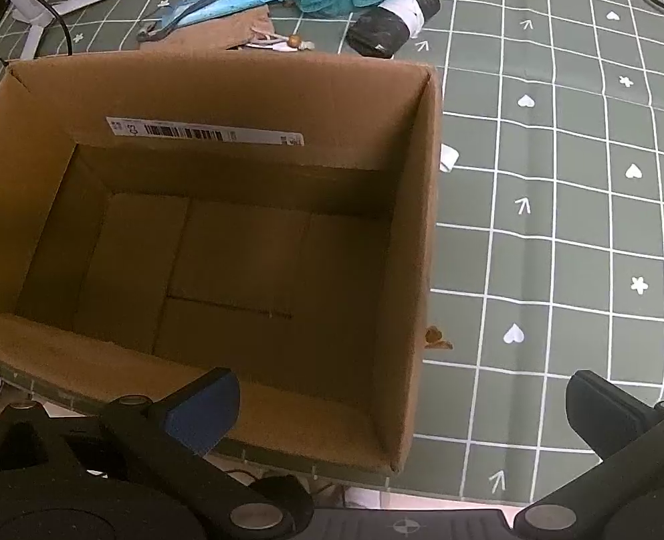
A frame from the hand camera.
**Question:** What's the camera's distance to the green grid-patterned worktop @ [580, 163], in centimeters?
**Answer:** 36.0 centimetres

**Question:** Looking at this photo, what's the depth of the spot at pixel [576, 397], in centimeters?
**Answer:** 11.3 centimetres

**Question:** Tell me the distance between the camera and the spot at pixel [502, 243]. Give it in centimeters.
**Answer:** 34.7 centimetres

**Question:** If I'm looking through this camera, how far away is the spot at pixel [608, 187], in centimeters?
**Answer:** 35.0 centimetres

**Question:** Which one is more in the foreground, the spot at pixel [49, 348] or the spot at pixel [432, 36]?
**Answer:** the spot at pixel [49, 348]

